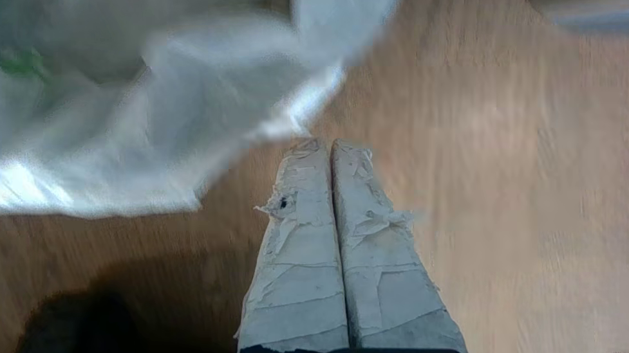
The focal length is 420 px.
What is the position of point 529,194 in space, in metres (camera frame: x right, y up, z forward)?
(0.225, -0.019, 0.444)

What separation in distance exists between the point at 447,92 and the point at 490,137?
2.61 inches

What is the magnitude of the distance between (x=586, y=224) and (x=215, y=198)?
0.399m

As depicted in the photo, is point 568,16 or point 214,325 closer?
point 568,16

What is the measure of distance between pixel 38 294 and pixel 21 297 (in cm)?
2.2

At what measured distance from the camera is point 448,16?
383 mm

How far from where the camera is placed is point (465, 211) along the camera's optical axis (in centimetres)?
44.6

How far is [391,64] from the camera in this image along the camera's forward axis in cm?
39.3

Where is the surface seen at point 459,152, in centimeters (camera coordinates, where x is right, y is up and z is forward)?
(14.5, 2.4, 42.4)

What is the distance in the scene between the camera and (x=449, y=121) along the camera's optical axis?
1.358 feet

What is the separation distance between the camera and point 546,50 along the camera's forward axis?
0.398m

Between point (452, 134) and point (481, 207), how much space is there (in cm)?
8.9

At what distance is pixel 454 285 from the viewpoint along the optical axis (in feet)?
1.562

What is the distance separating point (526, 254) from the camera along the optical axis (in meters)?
0.469

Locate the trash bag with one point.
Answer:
(91,90)

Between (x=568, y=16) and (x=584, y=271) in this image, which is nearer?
(x=568, y=16)

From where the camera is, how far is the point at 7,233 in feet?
1.416
